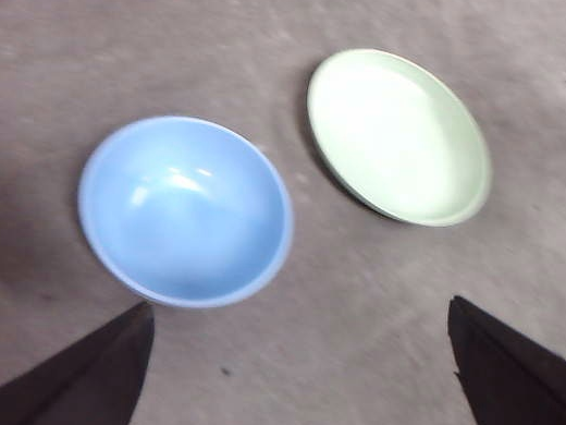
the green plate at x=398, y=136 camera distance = 50.6 centimetres.
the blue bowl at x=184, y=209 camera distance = 37.5 centimetres.
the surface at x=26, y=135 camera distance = 36.6 centimetres.
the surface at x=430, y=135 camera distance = 52.3 centimetres.
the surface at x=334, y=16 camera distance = 55.6 centimetres.
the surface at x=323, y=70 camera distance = 47.4 centimetres.
